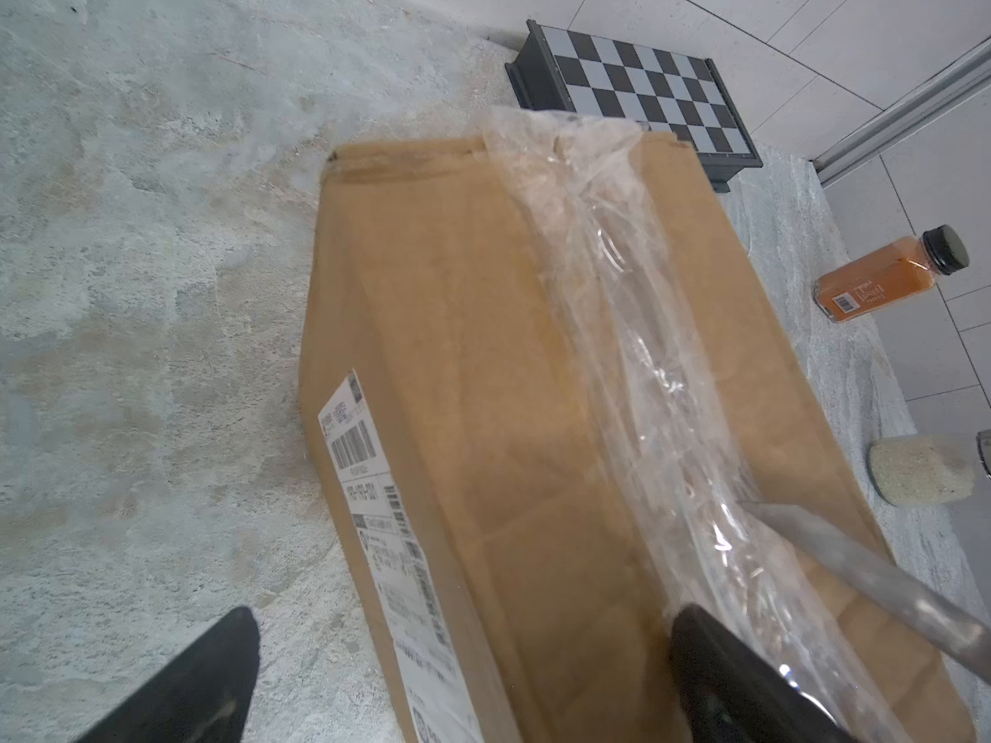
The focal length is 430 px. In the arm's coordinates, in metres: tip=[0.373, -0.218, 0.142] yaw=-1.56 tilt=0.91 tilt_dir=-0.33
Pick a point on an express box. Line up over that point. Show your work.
Express box: pixel (468, 317)
Going straight down, the gripper lands at: (459, 631)
Gap right in the image ≈ -0.006 m (measured in the arm's xy plane; from this camera angle, the point appears right of the landing spot)
Gap up in the image ≈ 0.060 m
Image right, in the arm's axes = (cos(yaw), sin(yaw)) = (cos(-1.56), sin(-1.56)) = (0.011, -1.000)
Image up, in the arm's axes = (-sin(yaw), cos(yaw)) = (1.000, 0.011)
Move = gap right × image right + gap up × image up = -0.006 × (0.011, -1.000) + 0.060 × (1.000, 0.011) = (0.060, 0.007) m
Goal = tip + move = (0.373, -0.218) + (0.060, 0.007) = (0.433, -0.211) m
Length of the move = √(0.060² + 0.007²) = 0.060 m
Already lined up (within 0.02 m)? 0.060 ≥ 0.02, so no
